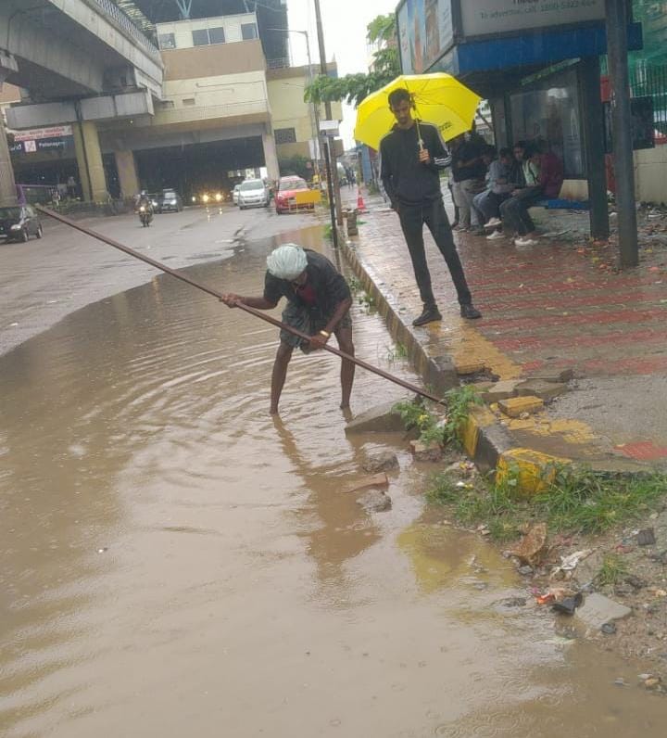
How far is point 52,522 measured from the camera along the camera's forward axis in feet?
15.6

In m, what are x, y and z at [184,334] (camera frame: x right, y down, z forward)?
(-1.61, -0.38, 9.95)

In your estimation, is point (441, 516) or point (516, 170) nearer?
point (441, 516)

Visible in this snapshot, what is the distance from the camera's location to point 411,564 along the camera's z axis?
12.5ft

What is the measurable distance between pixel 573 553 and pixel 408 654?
835 mm

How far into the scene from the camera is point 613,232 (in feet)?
38.7

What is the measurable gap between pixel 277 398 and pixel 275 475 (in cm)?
124

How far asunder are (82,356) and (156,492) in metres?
4.57

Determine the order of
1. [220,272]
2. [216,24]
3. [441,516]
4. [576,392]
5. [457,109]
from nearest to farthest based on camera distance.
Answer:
[441,516], [576,392], [457,109], [220,272], [216,24]

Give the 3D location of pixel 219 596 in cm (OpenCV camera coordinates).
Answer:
(-46, 91, 370)

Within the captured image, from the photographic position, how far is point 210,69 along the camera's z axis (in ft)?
199

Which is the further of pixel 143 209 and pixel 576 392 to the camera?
pixel 143 209

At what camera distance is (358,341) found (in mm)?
8742

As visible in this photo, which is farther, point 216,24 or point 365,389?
point 216,24

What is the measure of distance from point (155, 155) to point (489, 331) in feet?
208

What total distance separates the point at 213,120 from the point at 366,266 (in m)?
50.8

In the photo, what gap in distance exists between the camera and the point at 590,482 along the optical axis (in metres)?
3.83

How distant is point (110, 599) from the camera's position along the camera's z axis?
3787 millimetres

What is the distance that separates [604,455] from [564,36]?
23.2 ft

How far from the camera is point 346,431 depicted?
5.79 metres

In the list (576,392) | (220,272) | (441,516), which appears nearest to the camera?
(441,516)

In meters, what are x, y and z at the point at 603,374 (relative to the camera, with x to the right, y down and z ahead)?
(1.56, 0.03, 5.32)

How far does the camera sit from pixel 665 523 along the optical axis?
3484 millimetres
